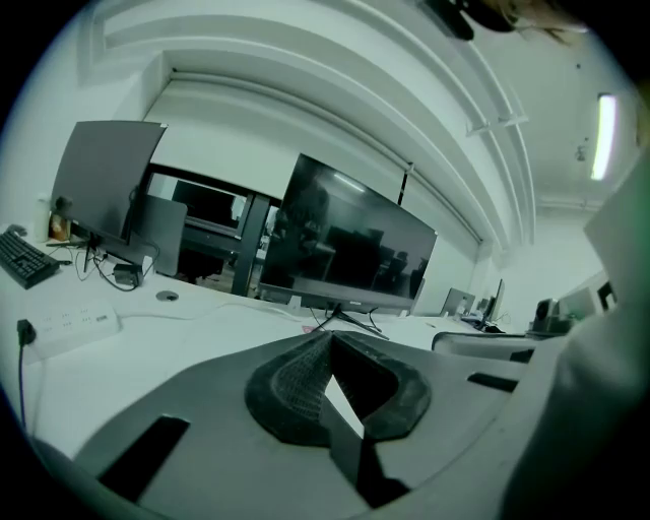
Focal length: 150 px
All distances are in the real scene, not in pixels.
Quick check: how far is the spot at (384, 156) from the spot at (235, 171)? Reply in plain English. They're about 0.904 m apart.
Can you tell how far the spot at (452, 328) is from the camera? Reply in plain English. It's about 0.773 m away.
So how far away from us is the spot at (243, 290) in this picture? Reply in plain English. Looks like 0.745 m.
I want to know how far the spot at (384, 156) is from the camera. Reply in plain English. I'd say 0.879 m.
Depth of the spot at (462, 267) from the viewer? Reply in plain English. Around 1.508 m.
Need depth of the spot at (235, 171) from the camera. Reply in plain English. Its depth is about 0.614 m.
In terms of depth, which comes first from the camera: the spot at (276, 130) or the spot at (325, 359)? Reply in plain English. Should be the spot at (325, 359).
